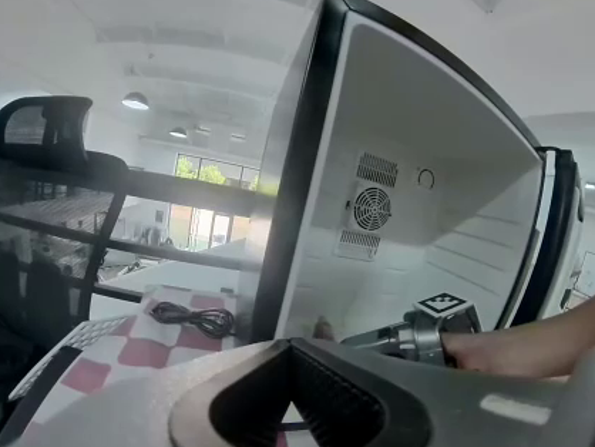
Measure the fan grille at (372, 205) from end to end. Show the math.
True size: about 8.3 cm
Endpoints: (372, 188), (372, 231)
Size in the image = 231 - 188 = 43 px
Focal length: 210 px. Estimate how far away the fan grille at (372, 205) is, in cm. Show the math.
Distance from the camera = focal length * true size / size in the image = 210 * 8.3 / 43 = 40.5 cm
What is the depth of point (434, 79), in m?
0.16
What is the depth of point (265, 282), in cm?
16.6
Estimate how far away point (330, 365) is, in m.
0.08
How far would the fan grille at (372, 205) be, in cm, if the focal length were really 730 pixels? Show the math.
Distance from the camera = focal length * true size / size in the image = 730 * 8.3 / 43 = 140.9 cm
